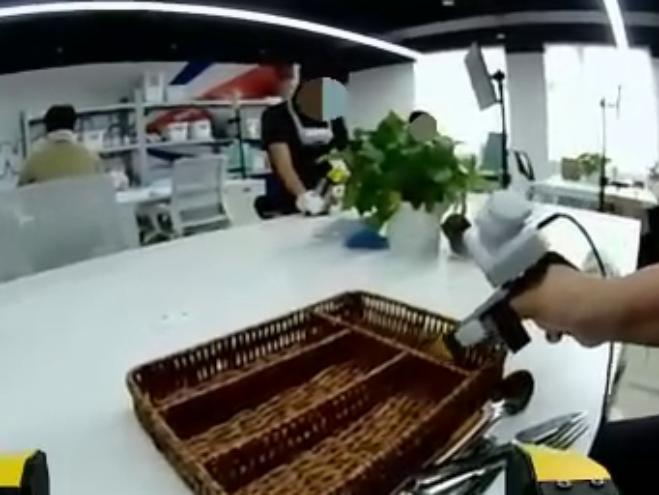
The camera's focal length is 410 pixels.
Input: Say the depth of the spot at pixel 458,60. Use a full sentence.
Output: The z-distance from the camera to the spot at pixel 458,60 is 448cm.
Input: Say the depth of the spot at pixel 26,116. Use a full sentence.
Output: The z-distance from the camera to the spot at pixel 26,116 is 313cm.
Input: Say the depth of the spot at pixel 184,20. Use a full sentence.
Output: The z-distance from the camera to the spot at pixel 184,20 is 362cm.
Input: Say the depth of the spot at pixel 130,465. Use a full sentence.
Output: The z-distance from the camera to the spot at pixel 130,465 is 28cm.
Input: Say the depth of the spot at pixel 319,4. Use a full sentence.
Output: The z-distance from the camera to the spot at pixel 319,4 is 372cm.
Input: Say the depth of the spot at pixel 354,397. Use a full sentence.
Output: The z-distance from the camera to the spot at pixel 354,397 is 37cm.
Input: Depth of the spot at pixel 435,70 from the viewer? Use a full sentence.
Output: The spot at pixel 435,70 sits 470cm from the camera.
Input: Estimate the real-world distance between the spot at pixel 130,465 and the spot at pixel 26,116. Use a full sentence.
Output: The real-world distance between the spot at pixel 130,465 and the spot at pixel 26,116 is approximately 430cm.
